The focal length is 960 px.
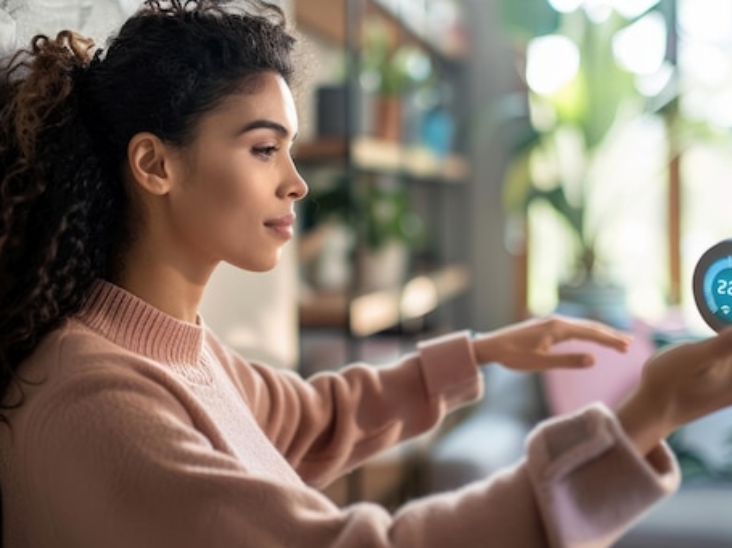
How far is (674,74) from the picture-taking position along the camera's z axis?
10.9 ft

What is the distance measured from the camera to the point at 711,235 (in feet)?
11.3

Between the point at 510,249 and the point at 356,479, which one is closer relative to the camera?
the point at 356,479

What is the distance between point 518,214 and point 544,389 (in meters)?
1.30

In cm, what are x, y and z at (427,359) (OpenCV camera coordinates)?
(7, 9, 104)

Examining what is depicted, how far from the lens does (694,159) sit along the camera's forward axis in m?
3.45

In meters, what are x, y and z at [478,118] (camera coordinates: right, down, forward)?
(0.41, -0.57, 3.51)

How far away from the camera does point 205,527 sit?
0.61 m

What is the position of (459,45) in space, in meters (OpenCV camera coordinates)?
(0.34, -0.83, 3.48)

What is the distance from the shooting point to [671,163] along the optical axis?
11.4 ft

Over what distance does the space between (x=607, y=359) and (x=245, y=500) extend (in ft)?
6.03

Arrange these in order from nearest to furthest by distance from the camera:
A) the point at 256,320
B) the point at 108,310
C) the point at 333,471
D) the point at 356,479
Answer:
the point at 108,310 → the point at 333,471 → the point at 256,320 → the point at 356,479

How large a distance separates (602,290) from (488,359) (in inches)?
69.2

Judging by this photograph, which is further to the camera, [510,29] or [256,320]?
[510,29]

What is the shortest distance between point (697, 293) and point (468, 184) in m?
3.03

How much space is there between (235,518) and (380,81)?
213cm

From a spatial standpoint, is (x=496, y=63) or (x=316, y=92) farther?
(x=496, y=63)

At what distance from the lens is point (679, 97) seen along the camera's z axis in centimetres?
273

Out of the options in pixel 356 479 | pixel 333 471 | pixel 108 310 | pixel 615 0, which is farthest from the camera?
pixel 615 0

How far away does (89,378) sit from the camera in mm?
658

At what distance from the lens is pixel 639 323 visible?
2443mm

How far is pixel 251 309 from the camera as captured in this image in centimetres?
125

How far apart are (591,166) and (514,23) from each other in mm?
475
